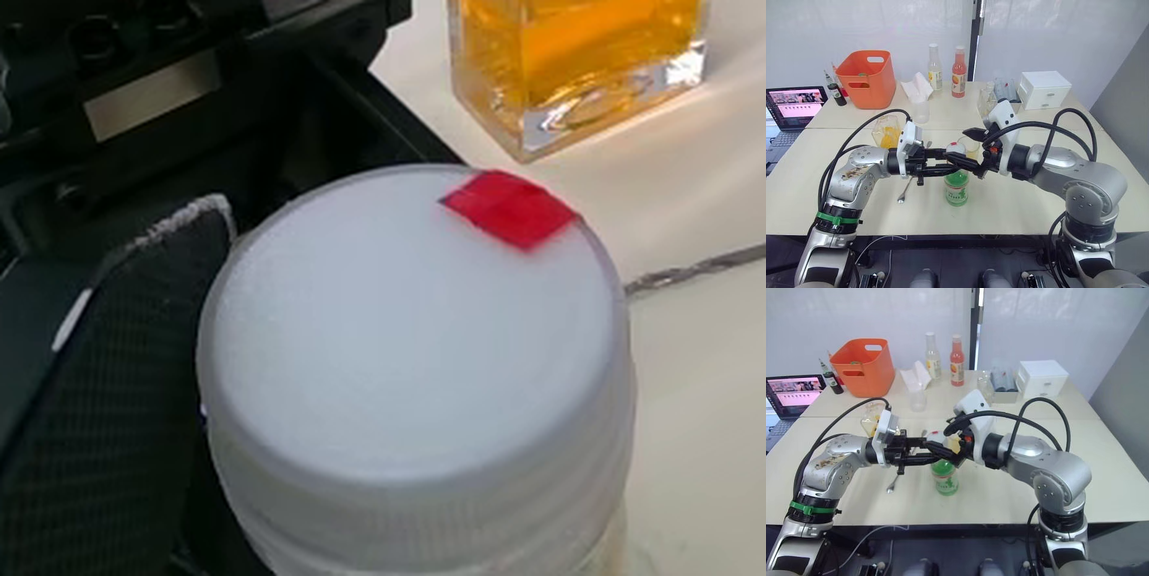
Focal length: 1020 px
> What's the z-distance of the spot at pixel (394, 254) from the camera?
3.7 inches
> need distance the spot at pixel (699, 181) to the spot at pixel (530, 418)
12.1 inches
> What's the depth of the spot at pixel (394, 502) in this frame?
3.1 inches
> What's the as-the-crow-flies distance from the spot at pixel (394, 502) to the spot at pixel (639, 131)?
13.0 inches
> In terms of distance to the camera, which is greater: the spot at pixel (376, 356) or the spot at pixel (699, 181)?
the spot at pixel (699, 181)
